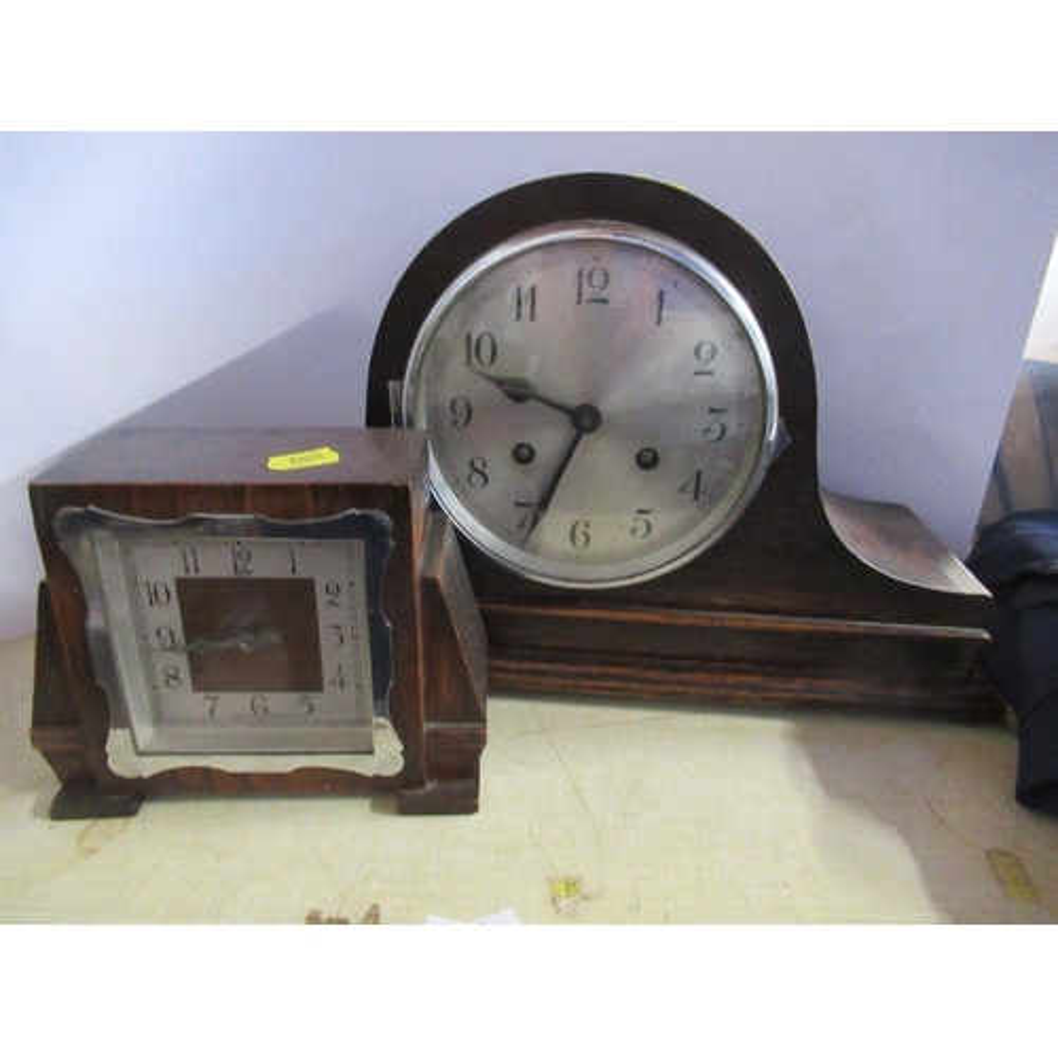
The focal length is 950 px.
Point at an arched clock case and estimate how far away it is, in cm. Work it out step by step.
Pixel: (566, 466)
Edges: (439, 233), (896, 707)
Size in the image = √((896 − 439)² + (707 − 233)²) = 658 px
True size ≈ 27.6 cm
Distance = focal length × true size ÷ size in the image = 950 × 27.6 ÷ 658 = 39.8 cm
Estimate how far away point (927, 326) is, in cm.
44.4
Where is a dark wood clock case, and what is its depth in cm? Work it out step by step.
Pixel: (764, 572)
Edges: (447, 229), (972, 712)
Size in the image = √((972 − 447)² + (712 − 229)²) = 713 px
True size ≈ 30.8 cm
Distance = focal length × true size ÷ size in the image = 950 × 30.8 ÷ 713 = 41.0 cm
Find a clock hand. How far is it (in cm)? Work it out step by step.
Pixel: (582, 428)
Edges: (523, 544), (593, 407)
Size in the image = √((593 − 523)² + (544 − 407)²) = 154 px
True size ≈ 6.4 cm
Distance = focal length × true size ÷ size in the image = 950 × 6.4 ÷ 154 = 39.5 cm
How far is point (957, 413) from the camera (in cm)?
45.7
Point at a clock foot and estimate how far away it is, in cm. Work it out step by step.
Pixel: (94, 805)
Edges: (51, 805), (142, 803)
Size in the image = √((142 − 51)² + (805 − 803)²) = 91 px
True size ≈ 3.6 cm
Distance = focal length × true size ÷ size in the image = 950 × 3.6 ÷ 91 = 37.6 cm
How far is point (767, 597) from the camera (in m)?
0.41
